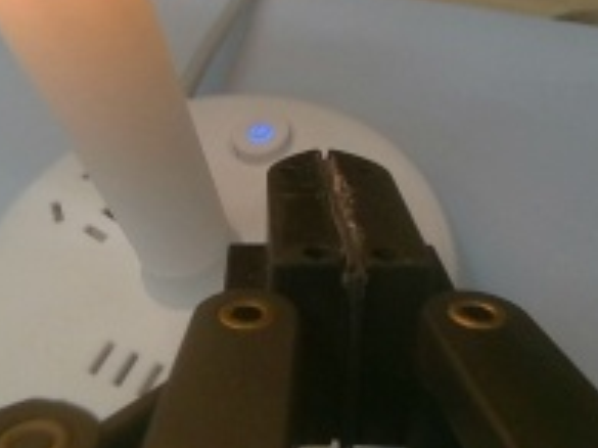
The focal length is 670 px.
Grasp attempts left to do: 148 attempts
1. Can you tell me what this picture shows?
A dark gripper with closed jaws is in front of a round white base that has an upright white post and a lit button, all on a pale blue surface.
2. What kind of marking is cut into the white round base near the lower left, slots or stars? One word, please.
Slots
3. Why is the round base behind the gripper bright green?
The round base is white, not green.
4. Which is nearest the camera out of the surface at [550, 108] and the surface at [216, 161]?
In this photo, of the surface at [550, 108] and the surface at [216, 161], the one closer to the camera is the surface at [216, 161].
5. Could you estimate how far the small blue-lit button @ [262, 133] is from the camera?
By my estimate, the small blue-lit button @ [262, 133] is 17.2 cm from the camera.
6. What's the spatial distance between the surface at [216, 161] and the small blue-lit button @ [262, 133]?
The straight-line distance between the surface at [216, 161] and the small blue-lit button @ [262, 133] is 1.4 cm.
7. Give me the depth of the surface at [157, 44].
The surface at [157, 44] sits 10.2 cm from the camera.
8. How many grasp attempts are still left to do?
148 attempts
